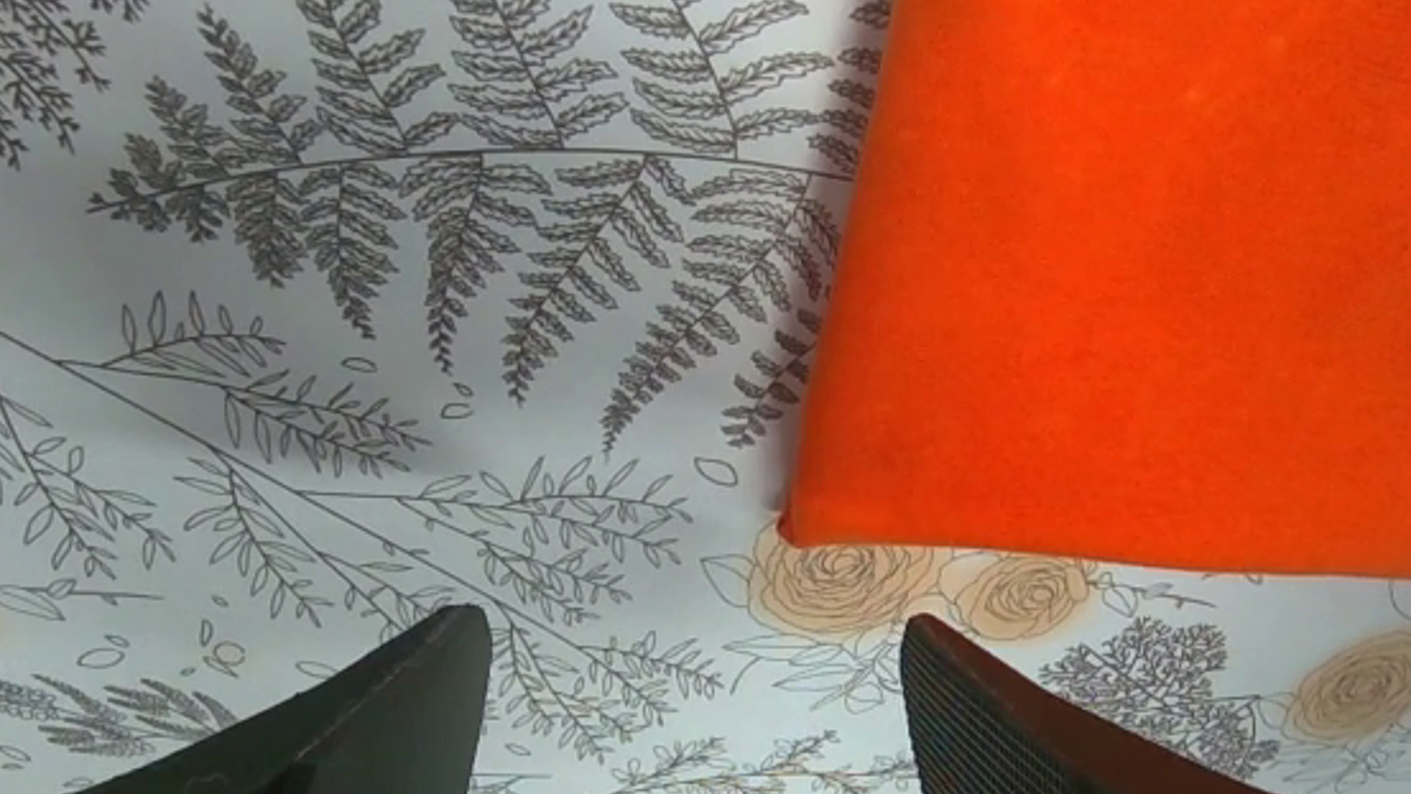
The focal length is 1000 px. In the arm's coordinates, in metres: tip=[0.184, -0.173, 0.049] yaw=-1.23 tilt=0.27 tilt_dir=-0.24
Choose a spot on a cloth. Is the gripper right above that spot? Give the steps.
Cloth: pixel (1182, 299)
Spot straight below the gripper: (655, 488)
Offset right in the picture ≈ 0.080 m
Offset up in the picture ≈ 0.040 m
Picture right, in the arm's axes = (cos(yaw), sin(yaw)) = (cos(-1.23), sin(-1.23)) = (0.334, -0.942)
Picture up, in the arm's axes = (-sin(yaw), cos(yaw)) = (0.942, 0.334)
Move = offset right * picture right + offset up * picture up = 0.080 * (0.334, -0.942) + 0.040 * (0.942, 0.334) = (0.064, -0.062) m
Target = tip + move = (0.184, -0.173) + (0.064, -0.062) = (0.248, -0.235) m
Distance to move = sqrt(0.064^2 + (-0.062)^2) = 0.089 m
Lined up (within 0.02 m)? 0.089 >= 0.02, so no
